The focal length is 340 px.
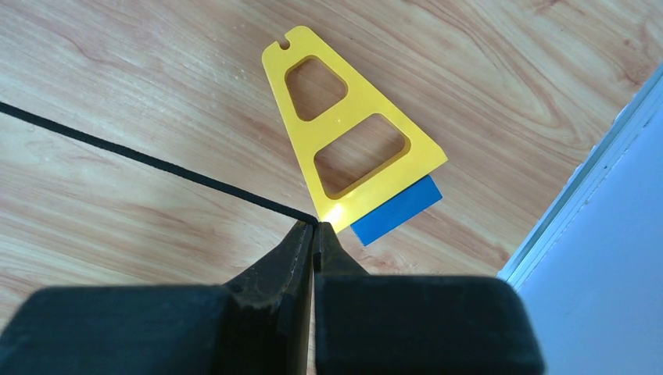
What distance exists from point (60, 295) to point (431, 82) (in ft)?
0.791

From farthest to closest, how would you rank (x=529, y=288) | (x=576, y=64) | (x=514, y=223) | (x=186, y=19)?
(x=529, y=288), (x=514, y=223), (x=576, y=64), (x=186, y=19)

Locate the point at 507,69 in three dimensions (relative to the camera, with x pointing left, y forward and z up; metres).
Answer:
(-0.128, 0.239, 0.083)

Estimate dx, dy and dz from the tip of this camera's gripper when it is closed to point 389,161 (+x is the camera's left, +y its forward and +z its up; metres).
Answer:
(-0.049, 0.083, 0.035)

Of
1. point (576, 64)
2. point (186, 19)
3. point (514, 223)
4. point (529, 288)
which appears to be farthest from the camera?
point (529, 288)

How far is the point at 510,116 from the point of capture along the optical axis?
0.250 m

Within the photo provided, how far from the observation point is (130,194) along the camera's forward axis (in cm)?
23.9

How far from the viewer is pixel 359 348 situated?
1.17 inches

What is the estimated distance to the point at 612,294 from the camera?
0.910ft

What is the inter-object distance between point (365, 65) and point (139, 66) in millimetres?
147

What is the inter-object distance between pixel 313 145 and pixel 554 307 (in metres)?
0.283

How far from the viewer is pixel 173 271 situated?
10.31 inches

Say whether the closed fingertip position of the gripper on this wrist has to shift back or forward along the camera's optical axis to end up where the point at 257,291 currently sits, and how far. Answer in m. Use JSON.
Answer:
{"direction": "back", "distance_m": 0.077}

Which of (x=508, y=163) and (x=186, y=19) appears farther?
(x=508, y=163)

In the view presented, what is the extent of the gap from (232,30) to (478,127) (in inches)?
7.34

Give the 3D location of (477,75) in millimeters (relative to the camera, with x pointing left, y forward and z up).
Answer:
(-106, 238, 79)

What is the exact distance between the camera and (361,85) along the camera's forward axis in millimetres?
210

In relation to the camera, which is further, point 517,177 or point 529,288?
point 529,288

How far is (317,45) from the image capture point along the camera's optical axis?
0.205 m

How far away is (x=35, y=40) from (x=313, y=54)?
0.170 metres

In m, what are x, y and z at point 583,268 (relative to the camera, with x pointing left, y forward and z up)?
(-0.234, 0.304, -0.076)

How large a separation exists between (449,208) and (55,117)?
11.35 inches

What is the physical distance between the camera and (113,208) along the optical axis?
241mm

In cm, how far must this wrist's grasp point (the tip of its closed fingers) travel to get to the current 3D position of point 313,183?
7.7

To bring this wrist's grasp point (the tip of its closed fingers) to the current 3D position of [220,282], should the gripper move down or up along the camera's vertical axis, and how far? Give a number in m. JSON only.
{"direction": "down", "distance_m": 0.060}

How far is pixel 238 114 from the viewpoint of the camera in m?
0.229

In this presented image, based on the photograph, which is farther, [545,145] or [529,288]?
[529,288]
